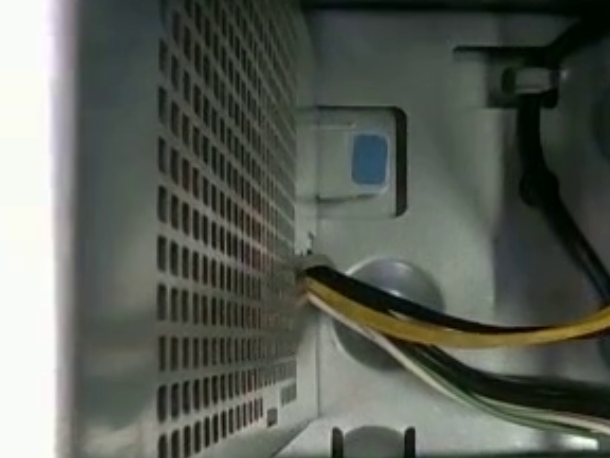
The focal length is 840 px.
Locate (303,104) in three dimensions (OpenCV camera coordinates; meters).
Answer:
(0.000, -0.027, 0.190)

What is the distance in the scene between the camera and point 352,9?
21.4cm

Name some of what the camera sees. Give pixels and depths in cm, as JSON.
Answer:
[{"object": "power supply", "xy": [217, 117], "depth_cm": 9.8}]

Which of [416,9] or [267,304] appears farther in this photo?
[416,9]

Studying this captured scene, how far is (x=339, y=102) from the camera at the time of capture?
0.691ft

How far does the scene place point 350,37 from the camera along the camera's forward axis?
213 mm

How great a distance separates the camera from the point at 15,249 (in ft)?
0.175

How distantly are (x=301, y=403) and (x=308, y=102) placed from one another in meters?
0.068

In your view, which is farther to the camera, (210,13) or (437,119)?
(437,119)

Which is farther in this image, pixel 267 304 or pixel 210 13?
pixel 267 304

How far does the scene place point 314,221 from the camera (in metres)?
0.204

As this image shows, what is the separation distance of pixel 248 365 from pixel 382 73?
0.380 feet

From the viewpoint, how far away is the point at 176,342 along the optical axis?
0.254 feet

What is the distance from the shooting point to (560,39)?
8.01 inches

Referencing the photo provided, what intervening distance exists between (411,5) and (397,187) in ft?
0.147

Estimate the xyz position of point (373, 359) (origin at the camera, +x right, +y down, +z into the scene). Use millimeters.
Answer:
(17, 31, 200)

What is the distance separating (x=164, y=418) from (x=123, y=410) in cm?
1.1

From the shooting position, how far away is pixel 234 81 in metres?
0.109
